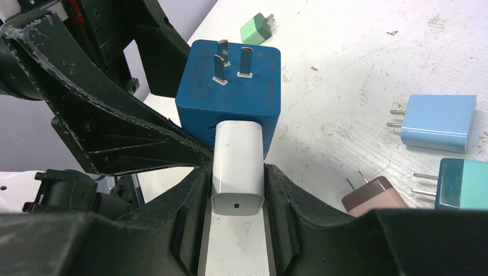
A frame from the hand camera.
Q1. Considering only the dark blue cube socket located at (212, 103) and the green plug located at (255, 30), is the dark blue cube socket located at (212, 103) in the foreground or the background?
A1. the foreground

Q2. If the gripper always grabs whichever remaining object is closest to the camera, would it grab the dark blue cube socket located at (212, 103) earlier than the green plug located at (255, 30)?
A2. yes

Q3. Zoomed in at the bottom of this image and scrolling up, which of the dark blue cube socket located at (212, 103) or the white plug located at (237, 187) comes into view first?
A3. the white plug

